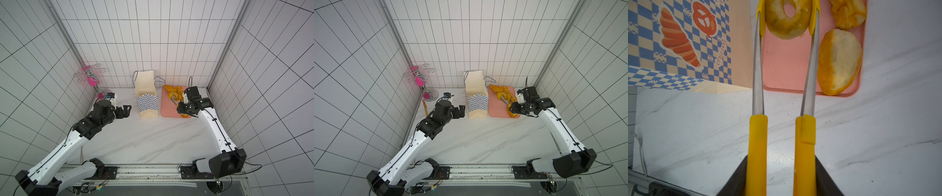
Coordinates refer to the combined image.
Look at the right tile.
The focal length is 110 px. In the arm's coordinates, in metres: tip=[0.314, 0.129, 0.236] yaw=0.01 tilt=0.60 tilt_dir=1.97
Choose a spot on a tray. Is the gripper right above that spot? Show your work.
Tray: at (786, 68)
Where the gripper would land: (781, 160)
Error right in the image ≈ -0.040 m, after correcting for the viewing angle (in raw pixels, the point is right of the landing spot)
Error up in the image ≈ 0.151 m
Image right, in the arm's axes = (cos(yaw), sin(yaw)) = (cos(0.01), sin(0.01)) = (1.000, 0.010)
Image up, in the arm's axes = (-sin(yaw), cos(yaw)) = (-0.010, 1.000)
Move = error right × image right + error up × image up = -0.040 × (1.000, 0.010) + 0.151 × (-0.010, 1.000) = (-0.042, 0.151) m
Goal = tip + move = (0.314, 0.129) + (-0.042, 0.151) = (0.272, 0.280) m
Length of the move = √((-0.042)² + 0.151²) = 0.157 m
Lined up (within 0.02 m)? 0.157 ≥ 0.02, so no
